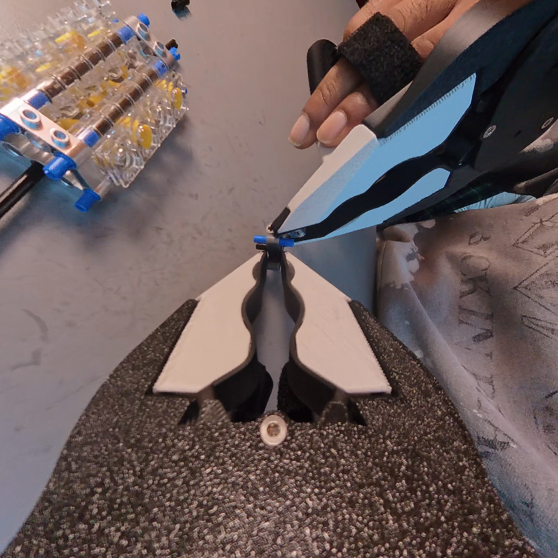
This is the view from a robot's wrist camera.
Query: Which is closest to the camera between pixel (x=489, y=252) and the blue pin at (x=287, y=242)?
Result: The blue pin at (x=287, y=242)
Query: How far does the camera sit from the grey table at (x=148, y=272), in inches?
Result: 4.5 in
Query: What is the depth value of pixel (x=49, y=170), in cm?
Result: 7.9 cm
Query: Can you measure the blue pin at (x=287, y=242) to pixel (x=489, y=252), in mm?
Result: 198 mm
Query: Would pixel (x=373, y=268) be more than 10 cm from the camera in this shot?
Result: Yes
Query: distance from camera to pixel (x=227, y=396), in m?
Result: 0.068 m
